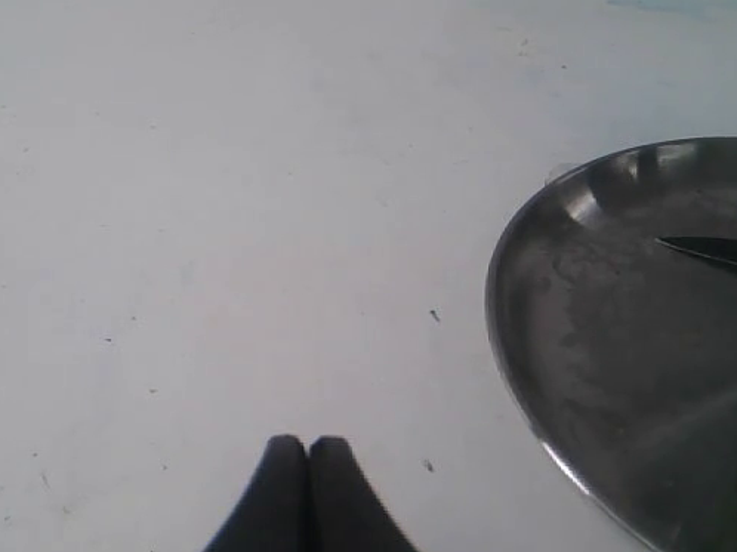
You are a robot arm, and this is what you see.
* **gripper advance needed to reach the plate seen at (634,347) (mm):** 161
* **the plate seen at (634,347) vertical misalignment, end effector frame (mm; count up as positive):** -48
